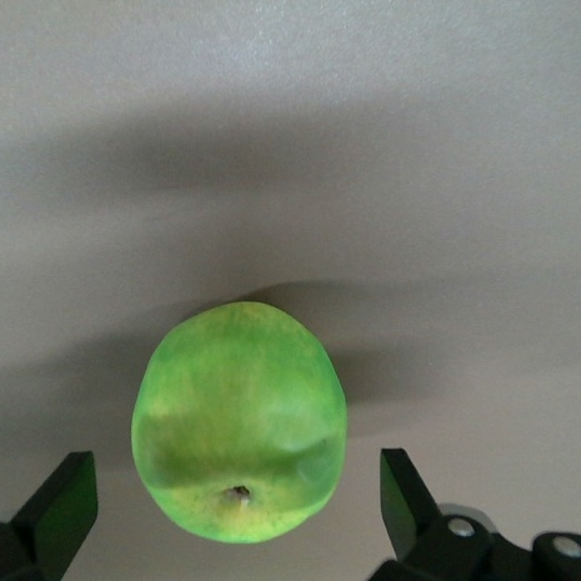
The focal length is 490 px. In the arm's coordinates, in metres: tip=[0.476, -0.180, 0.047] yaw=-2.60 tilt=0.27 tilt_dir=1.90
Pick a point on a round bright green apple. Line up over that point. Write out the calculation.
Round bright green apple: at (239, 422)
Going straight down, the gripper lands at: (238, 459)
Gap right in the image ≈ 0.002 m
Gap up in the image ≈ 0.021 m
Image right, in the arm's axes = (cos(yaw), sin(yaw)) = (cos(-2.60), sin(-2.60)) = (-0.857, -0.516)
Image up, in the arm's axes = (-sin(yaw), cos(yaw)) = (0.516, -0.857)
Move = gap right * image right + gap up * image up = 0.002 * (-0.857, -0.516) + 0.021 * (0.516, -0.857) = (0.009, -0.019) m
Target = tip + move = (0.476, -0.180) + (0.009, -0.019) = (0.485, -0.199) m
Length of the move = sqrt(0.009^2 + (-0.019)^2) = 0.021 m
Lined up before moving (within 0.02 m)? 0.021 >= 0.02, so no
